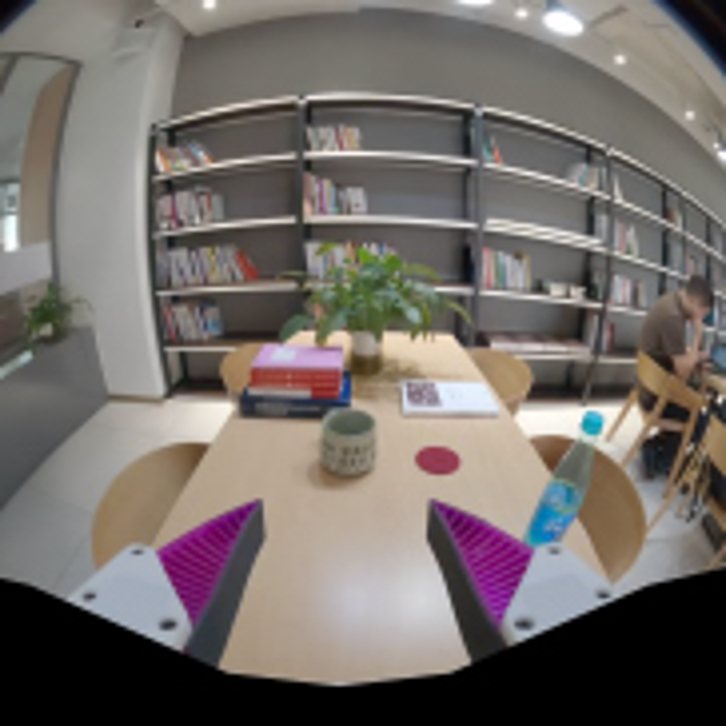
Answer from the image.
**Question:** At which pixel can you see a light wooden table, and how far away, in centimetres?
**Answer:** (353, 564), 41.5 centimetres

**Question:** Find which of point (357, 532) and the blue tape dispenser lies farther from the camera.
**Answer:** Can't see any blue tape dispenser

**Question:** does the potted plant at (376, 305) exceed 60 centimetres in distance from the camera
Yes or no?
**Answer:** Yes

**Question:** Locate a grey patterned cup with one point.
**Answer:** (349, 440)

